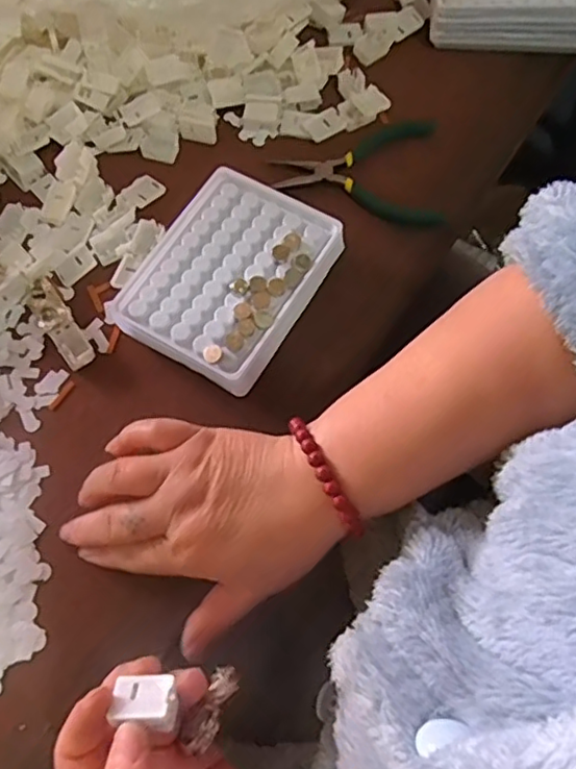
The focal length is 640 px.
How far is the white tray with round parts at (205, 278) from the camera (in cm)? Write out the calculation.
Endpoints: (283, 193), (172, 359)
Actual span ≈ 12.8 cm
Apparent span = √((283 - 172)² + (359 - 193)²) = 200 px
Depth = focal length · actual span / apparent span = 640 · 12.8 / 200 = 41.0 cm
